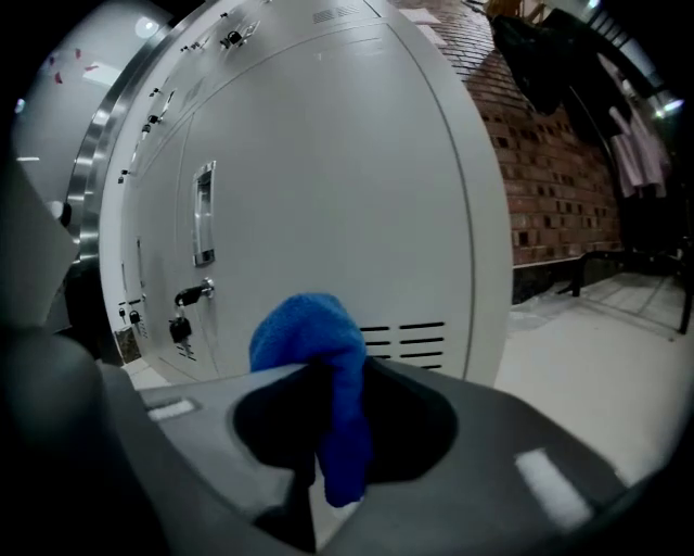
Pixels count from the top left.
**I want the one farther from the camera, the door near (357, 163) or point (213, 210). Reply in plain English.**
Point (213, 210), by depth.

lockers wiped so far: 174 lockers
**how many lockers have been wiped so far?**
174 lockers

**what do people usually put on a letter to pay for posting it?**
a postage stamp

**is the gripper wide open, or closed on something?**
closed on something blue

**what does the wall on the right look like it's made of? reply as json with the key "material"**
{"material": "brick"}

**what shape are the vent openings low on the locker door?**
they're long, thin horizontal slots.

